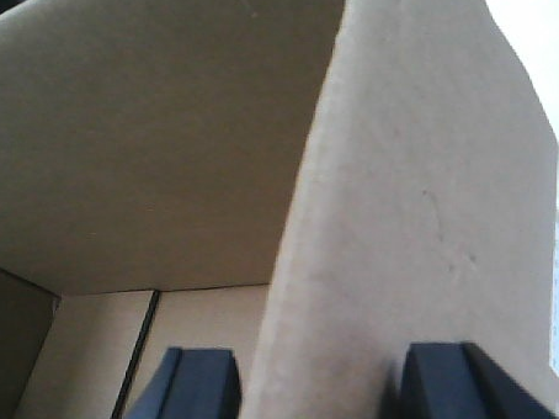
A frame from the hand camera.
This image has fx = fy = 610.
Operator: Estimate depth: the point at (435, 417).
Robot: 82 millimeters
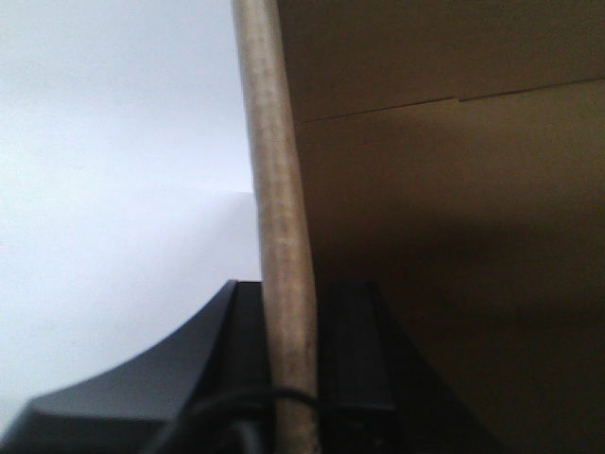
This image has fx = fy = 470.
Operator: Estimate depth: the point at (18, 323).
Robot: 343 millimeters
